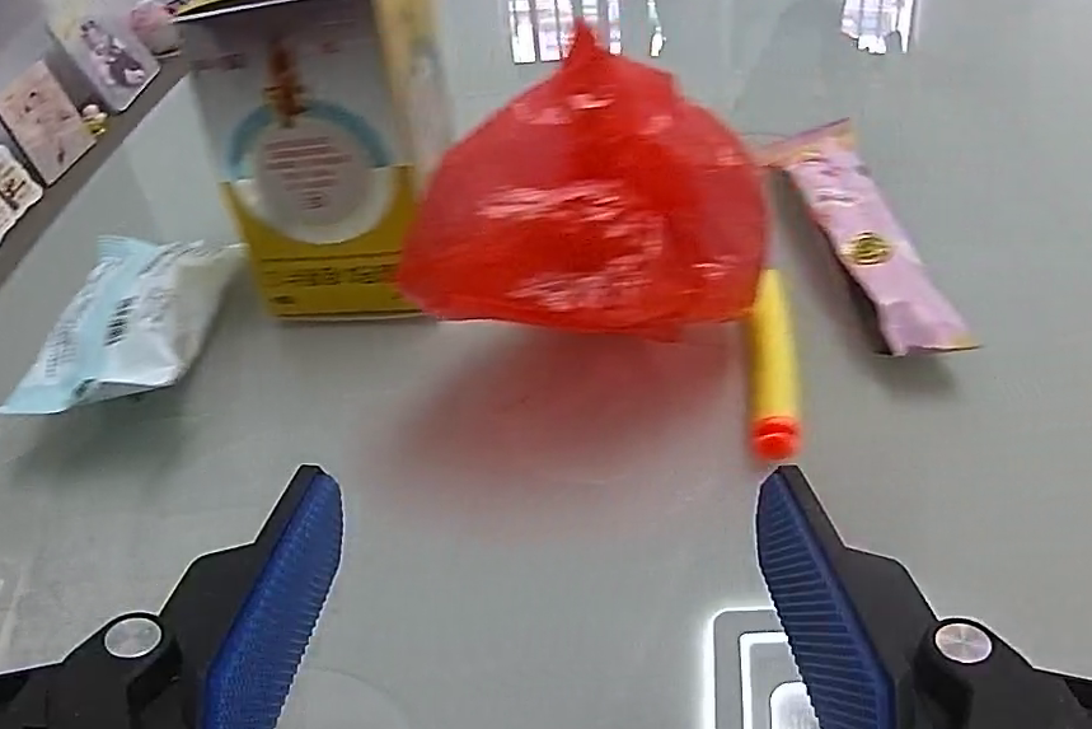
toward the bag at <604, 201>, the camera-relative depth direction for the pink snack wrapper at <823, 162>: closer
direction to move the bag at <604, 201> to reach the box at <314, 46>, left or right: left
The vertical direction in the picture that takes the pink snack wrapper at <823, 162> to the box at <314, 46> is up.
to get centred horizontally in the frame, the pink snack wrapper at <823, 162> needs to go left.
Vertical direction of the bag at <604, 201> from the box at <314, 46> in the frame: down
